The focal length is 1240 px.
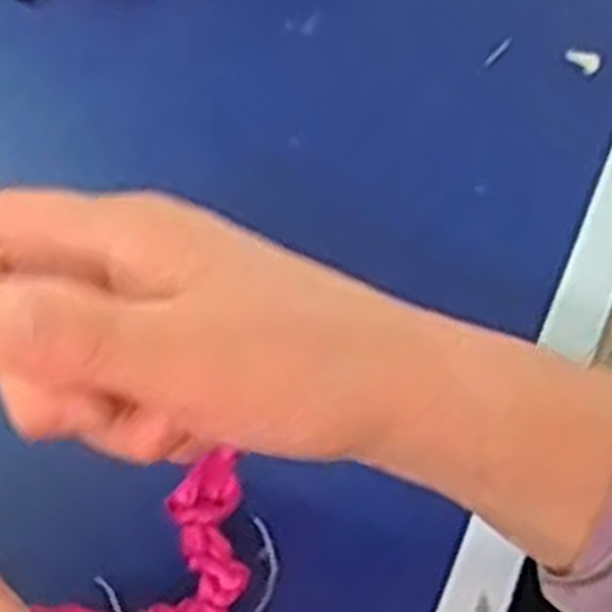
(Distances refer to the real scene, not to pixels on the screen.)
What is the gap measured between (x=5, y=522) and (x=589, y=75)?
0.290 metres

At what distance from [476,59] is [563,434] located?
0.228 meters

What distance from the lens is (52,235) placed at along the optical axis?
319mm

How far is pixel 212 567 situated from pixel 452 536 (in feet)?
0.249

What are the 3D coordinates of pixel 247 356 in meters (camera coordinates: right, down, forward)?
(-0.014, 0.012, 0.296)

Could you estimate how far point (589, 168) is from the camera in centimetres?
48.6

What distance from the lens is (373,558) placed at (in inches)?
15.16

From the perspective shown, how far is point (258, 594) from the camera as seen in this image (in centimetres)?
38.0

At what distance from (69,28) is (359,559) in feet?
0.877

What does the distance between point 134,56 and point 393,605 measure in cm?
25.6

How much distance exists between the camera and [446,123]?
50.0cm

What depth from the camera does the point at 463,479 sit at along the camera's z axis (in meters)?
0.336

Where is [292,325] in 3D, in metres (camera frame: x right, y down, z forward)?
(-0.003, 0.005, 0.303)

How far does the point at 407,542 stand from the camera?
1.264ft

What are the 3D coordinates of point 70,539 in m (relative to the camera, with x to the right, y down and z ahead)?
(-0.080, 0.080, 0.417)

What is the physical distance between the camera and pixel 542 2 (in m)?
0.528

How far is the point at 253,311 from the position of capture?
301mm
